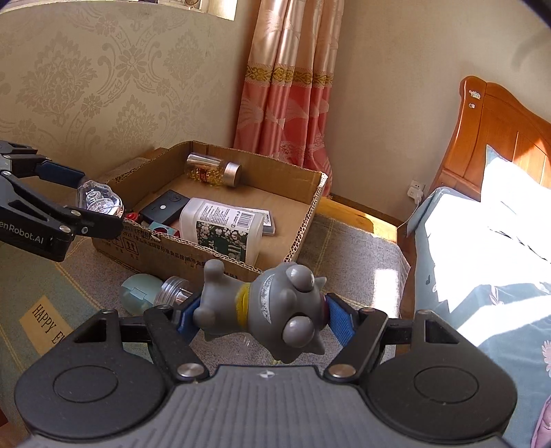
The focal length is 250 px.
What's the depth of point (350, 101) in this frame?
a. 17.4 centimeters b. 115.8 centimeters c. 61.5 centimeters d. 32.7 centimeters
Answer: b
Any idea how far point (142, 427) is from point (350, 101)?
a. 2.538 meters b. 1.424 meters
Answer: b
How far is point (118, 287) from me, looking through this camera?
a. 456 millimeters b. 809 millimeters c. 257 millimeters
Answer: c
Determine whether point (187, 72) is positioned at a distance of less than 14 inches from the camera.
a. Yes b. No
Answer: b
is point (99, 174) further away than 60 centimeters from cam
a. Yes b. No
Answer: b
